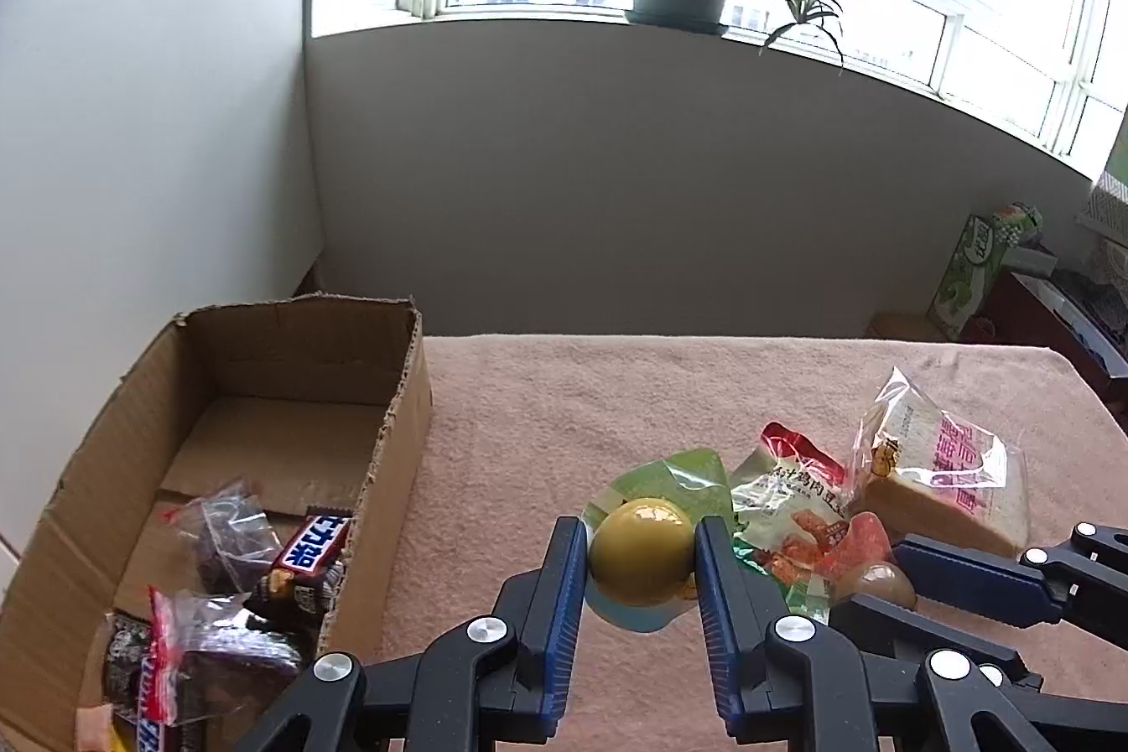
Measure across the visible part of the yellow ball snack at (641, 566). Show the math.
Physical size ≈ 2.4 cm
Edges: (641, 498), (641, 606)
Size in pixels = 606 - 498 = 108 px
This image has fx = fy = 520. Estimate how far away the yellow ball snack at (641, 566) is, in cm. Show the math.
Depth = focal length × physical size / size in pixels = 520 × 2.4 / 108 = 11.6 cm
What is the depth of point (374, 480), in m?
0.15
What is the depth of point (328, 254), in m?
0.64
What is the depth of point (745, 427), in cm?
28.2
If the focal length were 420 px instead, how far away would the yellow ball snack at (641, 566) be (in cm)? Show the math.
Depth = focal length × physical size / size in pixels = 420 × 2.4 / 108 = 9.3 cm
